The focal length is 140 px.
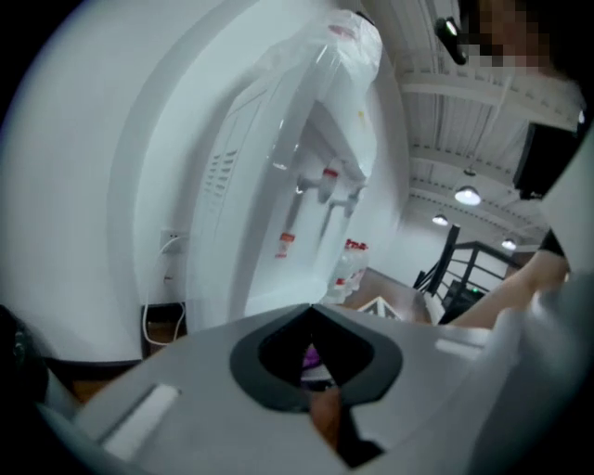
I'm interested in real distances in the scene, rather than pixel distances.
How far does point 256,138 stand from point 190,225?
45.4 centimetres

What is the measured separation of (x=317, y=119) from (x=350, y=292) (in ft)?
4.71

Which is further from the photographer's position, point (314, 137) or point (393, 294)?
point (393, 294)

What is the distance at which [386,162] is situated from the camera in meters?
1.62

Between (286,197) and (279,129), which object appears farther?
(286,197)

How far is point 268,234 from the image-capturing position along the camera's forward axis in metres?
0.20

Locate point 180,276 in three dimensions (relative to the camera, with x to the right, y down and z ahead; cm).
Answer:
(-48.1, 16.2, 44.1)

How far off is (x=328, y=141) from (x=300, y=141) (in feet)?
0.19

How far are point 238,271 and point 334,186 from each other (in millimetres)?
162

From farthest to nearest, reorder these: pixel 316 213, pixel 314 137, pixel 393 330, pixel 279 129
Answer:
pixel 316 213
pixel 314 137
pixel 279 129
pixel 393 330

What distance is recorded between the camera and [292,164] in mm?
181

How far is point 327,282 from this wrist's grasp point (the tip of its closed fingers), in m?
0.28

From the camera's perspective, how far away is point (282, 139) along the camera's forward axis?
12.6 centimetres

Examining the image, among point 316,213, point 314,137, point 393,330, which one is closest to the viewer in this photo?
point 393,330

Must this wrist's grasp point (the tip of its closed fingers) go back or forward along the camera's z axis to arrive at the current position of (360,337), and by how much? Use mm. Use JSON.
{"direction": "back", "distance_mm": 54}

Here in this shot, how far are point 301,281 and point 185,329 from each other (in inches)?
22.69

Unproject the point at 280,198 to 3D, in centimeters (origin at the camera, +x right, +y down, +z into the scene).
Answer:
(-2.9, -5.3, 18.8)

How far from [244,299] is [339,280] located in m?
0.92

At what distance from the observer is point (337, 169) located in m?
0.17

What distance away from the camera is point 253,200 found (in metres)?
0.13

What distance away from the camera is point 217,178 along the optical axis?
211 millimetres

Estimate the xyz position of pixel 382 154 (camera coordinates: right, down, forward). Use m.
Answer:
(1.013, -1.027, 1.468)

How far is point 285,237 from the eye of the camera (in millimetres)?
224

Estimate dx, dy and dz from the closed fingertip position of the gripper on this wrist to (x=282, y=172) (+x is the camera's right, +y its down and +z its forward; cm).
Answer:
(-2.9, -12.2, 3.0)

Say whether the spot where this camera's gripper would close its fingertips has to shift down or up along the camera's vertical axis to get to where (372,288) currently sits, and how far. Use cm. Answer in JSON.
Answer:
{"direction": "down", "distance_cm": 62.5}

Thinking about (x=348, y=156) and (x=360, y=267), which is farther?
(x=360, y=267)

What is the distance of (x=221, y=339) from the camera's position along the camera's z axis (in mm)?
55
